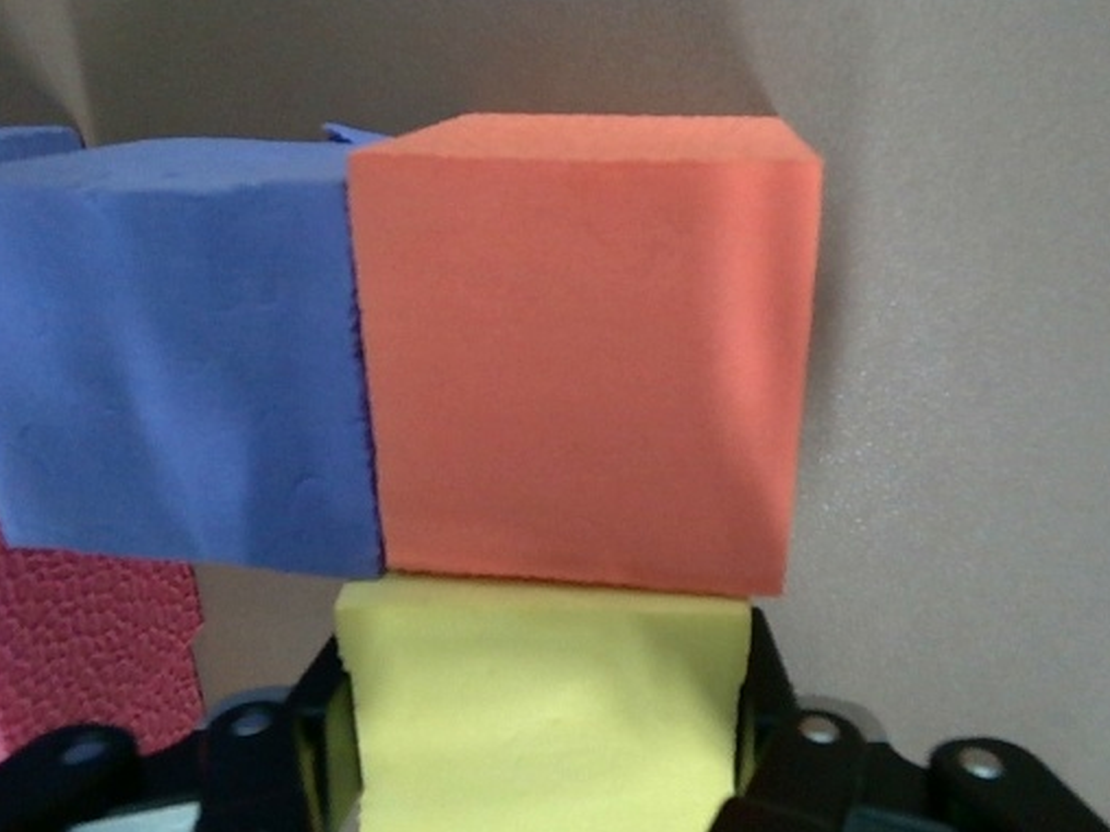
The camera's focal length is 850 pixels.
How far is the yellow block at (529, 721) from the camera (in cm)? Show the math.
Real size ≈ 5.8 cm
Endpoints: (359, 721), (735, 721)
Size in pixels = 735 - 359 = 376 px
Depth = focal length * real size / size in pixels = 850 * 5.8 / 376 = 13.1 cm
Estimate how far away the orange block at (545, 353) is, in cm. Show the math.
Real size ≈ 5.8 cm
Endpoints: (365, 351), (804, 357)
Size in pixels = sqrt((804 - 365)^2 + (357 - 351)^2) = 439 px
Depth = focal length * real size / size in pixels = 850 * 5.8 / 439 = 11.2 cm
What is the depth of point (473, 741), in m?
0.130
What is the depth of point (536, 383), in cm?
11.3
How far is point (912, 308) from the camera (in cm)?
16.4
